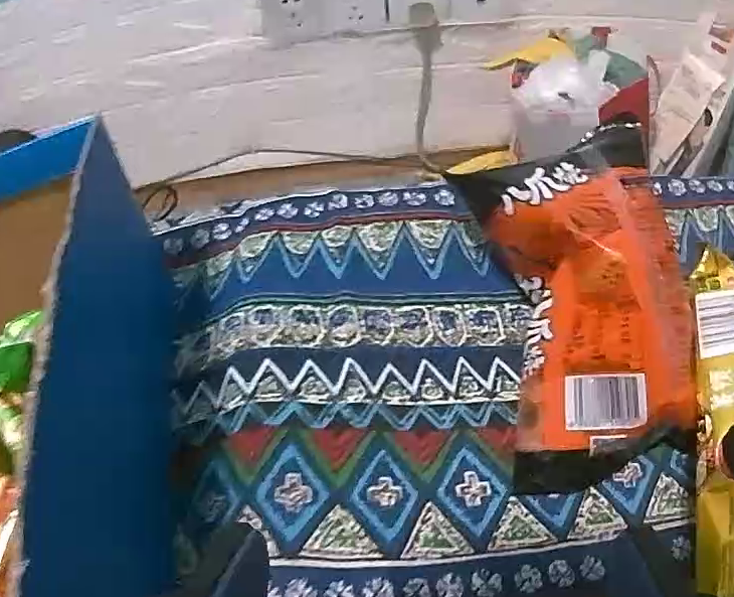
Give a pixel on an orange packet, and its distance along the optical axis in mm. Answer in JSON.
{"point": [591, 316], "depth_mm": 225}
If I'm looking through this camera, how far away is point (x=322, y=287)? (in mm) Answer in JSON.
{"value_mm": 292}
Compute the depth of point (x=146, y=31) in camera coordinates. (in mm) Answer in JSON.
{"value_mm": 753}
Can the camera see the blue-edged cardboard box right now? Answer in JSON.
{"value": true}
